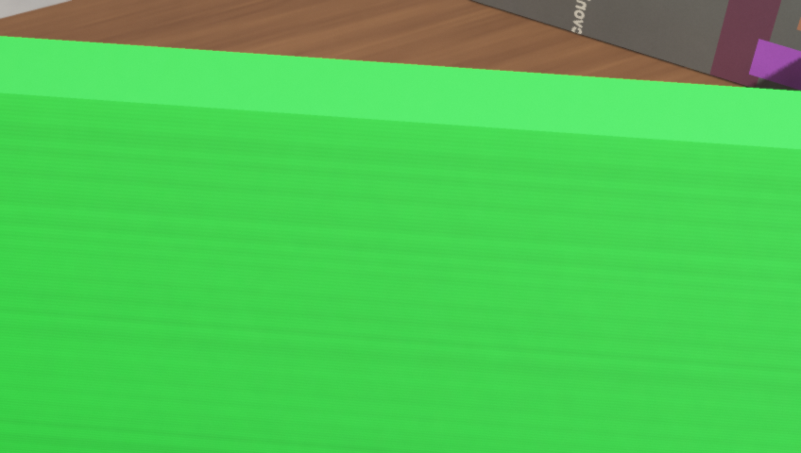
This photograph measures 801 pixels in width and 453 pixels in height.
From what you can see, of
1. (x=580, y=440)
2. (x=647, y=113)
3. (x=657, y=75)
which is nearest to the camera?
(x=647, y=113)

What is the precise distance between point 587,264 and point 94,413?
7.1 cm

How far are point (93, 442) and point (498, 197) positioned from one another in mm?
74

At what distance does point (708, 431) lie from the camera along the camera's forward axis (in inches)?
6.39

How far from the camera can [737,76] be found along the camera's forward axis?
327mm

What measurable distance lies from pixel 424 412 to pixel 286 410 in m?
0.018

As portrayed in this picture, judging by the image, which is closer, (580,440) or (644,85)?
(644,85)

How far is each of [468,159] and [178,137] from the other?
0.031 m

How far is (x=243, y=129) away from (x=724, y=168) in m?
0.050

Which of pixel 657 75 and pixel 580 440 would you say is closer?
pixel 580 440

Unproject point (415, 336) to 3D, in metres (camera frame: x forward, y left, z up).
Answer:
(0.153, -0.002, -0.013)

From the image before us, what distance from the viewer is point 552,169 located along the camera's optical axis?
0.434ft

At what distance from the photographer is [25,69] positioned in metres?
0.133

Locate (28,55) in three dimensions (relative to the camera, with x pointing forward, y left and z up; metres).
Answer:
(0.135, 0.040, 0.018)

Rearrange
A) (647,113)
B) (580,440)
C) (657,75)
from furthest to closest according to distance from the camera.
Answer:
(657,75) > (580,440) > (647,113)

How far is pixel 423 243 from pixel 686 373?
1.52 inches

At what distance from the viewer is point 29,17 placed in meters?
0.340

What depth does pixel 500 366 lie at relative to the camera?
15.6cm

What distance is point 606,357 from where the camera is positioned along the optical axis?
0.153 metres

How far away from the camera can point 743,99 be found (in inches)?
5.25

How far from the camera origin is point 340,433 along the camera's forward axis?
169 millimetres

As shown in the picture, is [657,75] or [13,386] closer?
[13,386]

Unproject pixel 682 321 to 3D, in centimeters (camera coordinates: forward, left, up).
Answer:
(14.8, -3.3, -1.1)
